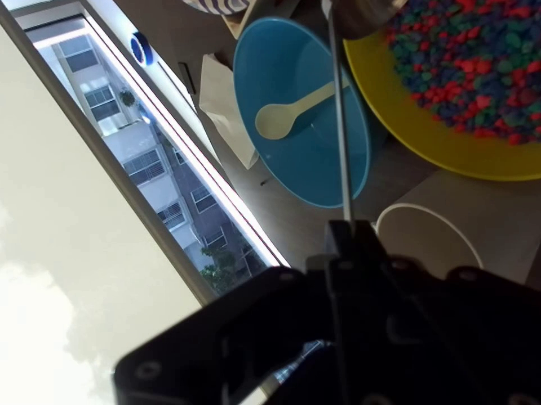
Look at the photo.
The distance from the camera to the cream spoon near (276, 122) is 0.421 metres.
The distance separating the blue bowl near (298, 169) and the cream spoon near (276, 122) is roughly 0.053 metres.
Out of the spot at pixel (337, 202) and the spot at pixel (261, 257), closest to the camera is the spot at pixel (337, 202).
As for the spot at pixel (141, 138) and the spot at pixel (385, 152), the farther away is the spot at pixel (141, 138).
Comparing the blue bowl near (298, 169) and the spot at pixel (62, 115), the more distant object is the spot at pixel (62, 115).
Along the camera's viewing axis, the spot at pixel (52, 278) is 0.911 metres out.
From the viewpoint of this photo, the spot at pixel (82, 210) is 1.000 metres away.
